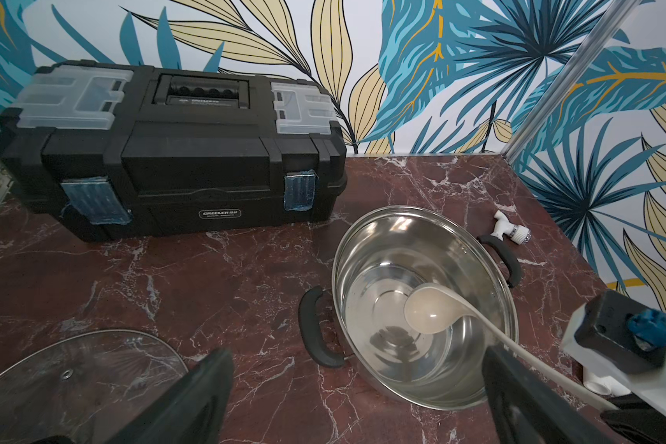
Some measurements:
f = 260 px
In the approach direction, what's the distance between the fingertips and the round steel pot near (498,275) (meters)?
~0.247 meters
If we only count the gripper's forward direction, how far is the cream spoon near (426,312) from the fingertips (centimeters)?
~20.8 centimeters
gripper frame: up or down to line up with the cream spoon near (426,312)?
down
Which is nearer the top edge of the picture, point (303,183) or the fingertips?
point (303,183)
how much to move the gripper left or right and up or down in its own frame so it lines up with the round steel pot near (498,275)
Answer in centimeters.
21.4 centimeters to the right, 17.4 centimeters down
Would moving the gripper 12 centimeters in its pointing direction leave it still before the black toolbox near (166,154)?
yep
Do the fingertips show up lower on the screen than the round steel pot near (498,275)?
yep
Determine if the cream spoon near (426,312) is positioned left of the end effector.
nope
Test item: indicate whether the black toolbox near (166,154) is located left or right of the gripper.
left
